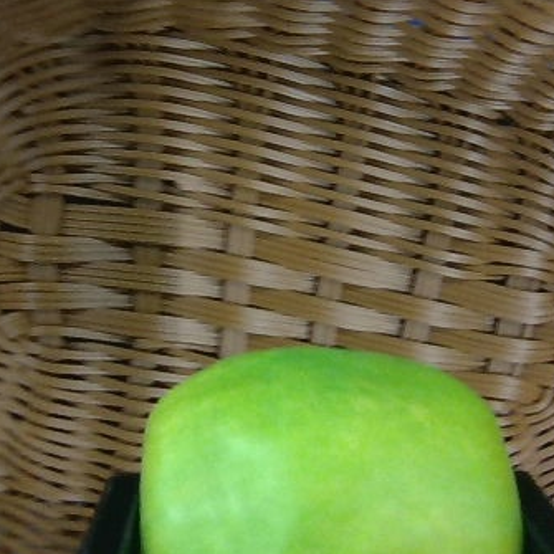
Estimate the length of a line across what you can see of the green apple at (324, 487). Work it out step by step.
Actual size ≈ 6.5 cm
Opposite edges: (141, 487), (515, 487)
Size in the image = 515 − 141 = 374 px
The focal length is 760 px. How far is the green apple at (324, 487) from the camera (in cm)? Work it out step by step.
Depth = focal length × actual size / size in the image = 760 × 6.5 / 374 = 13.2 cm
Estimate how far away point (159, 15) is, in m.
0.235
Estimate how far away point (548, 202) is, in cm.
26.4
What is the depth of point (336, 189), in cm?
25.8
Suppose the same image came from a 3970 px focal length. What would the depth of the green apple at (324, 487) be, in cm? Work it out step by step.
Depth = focal length × actual size / size in the image = 3970 × 6.5 / 374 = 69.0 cm
